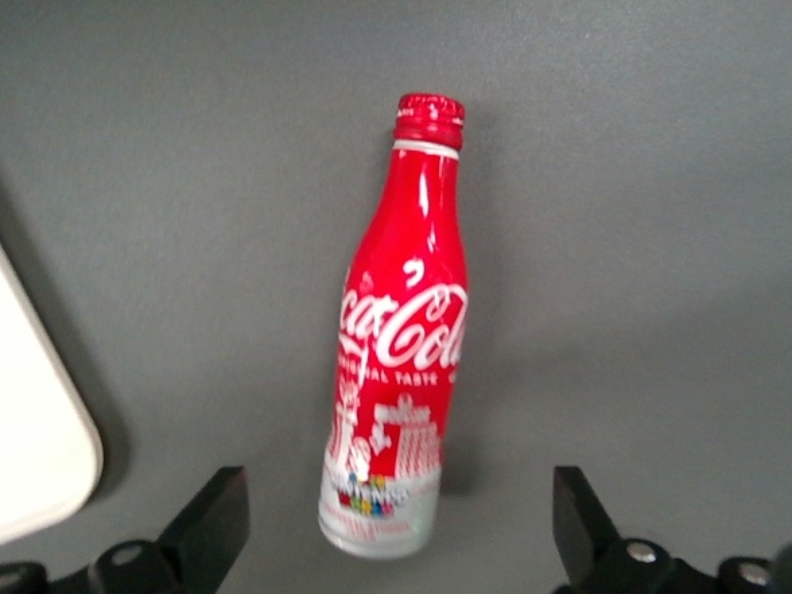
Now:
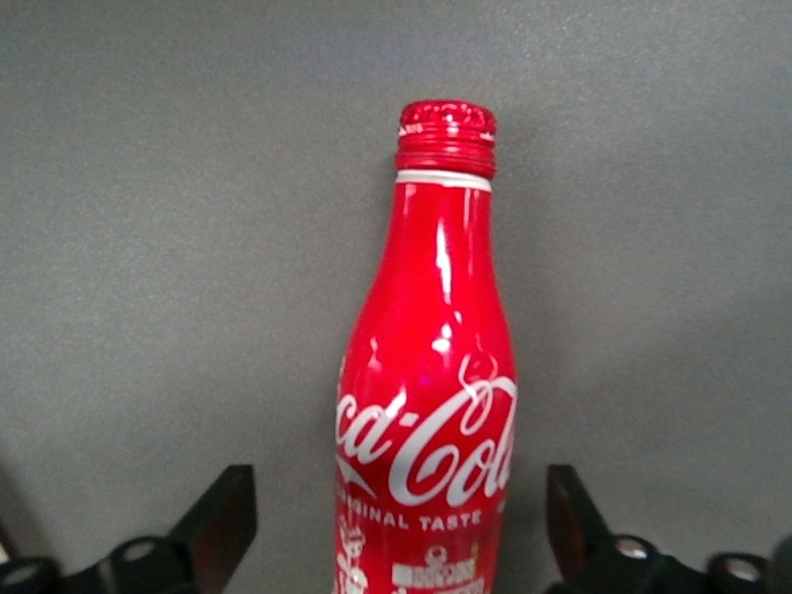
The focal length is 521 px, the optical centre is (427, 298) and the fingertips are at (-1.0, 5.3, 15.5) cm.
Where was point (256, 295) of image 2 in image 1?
[282, 226]
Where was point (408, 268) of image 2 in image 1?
[399, 207]
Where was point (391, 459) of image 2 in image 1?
[378, 334]
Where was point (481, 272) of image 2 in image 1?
[448, 213]
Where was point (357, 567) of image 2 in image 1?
[350, 409]
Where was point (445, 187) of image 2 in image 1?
[426, 154]
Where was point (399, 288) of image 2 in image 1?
[391, 220]
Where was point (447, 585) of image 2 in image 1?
[411, 423]
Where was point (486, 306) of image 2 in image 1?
[450, 237]
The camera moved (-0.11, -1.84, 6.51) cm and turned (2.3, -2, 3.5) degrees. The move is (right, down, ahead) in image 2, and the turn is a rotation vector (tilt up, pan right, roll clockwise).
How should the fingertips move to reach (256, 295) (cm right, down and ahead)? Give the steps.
Match in image 1: (282, 226)
Lens distortion: small
Corrected for the turn = (282, 226) rotated by (-2.3, 2, -3.5) degrees = (299, 256)
Disparity in x = 299 - 256 = 43 px
Pixels from centre = 299 - 427 = -128 px
Depth = (focal length × move right - pixels from centre × move ahead) / disparity = (521 × (-0.11) - (-128) × 6.51) / 43 = (-57.31 - (-833.28)) / 43 = 775.97 / 43 = 18.0 cm
Right of the camera = (x - centre x) × depth / focal length = (256 - 427) × 18.0 / 521 = -5.9 cm
Down from the camera = (y - centre y) × depth / focal length = (295 - 298) × 18.0 / 521 = -0.1 cm
From the fingertips = (right, down, depth) - fingertips = (-5.9, -0.1, 18.0) - (-1.0, 5.3, 15.5) = (-4.9, -5.4, 2.5) cm
Would the fingertips close on that exact spot? no
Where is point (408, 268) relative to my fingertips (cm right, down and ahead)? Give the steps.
Match in image 1: (399, 207)
Lens distortion: small
Corrected for the turn = (399, 207) rotated by (-2.3, 2, -3.5) degrees = (412, 230)
Disparity in y = 230 - 268 = -38 px
Pixels from centre = 230 - 298 = -68 px
Depth = (focal length × move down - pixels from centre × move ahead) / disparity = (521 × (-1.84) - (-68) × 6.51) / (-38) = (-958.64 - (-442.68)) / (-38) = -515.96 / (-38) = 13.6 cm
Right of the camera = (x - centre x) × depth / focal length = (408 - 427) × 13.6 / 521 = -0.5 cm
Down from the camera = (y - centre y) × depth / focal length = (268 - 298) × 13.6 / 521 = -0.8 cm
From the fingertips = (right, down, depth) - fingertips = (-0.5, -0.8, 13.6) - (-1.0, 5.3, 15.5) = (0.5, -6.1, -1.9) cm
Would the fingertips close on that exact spot? no
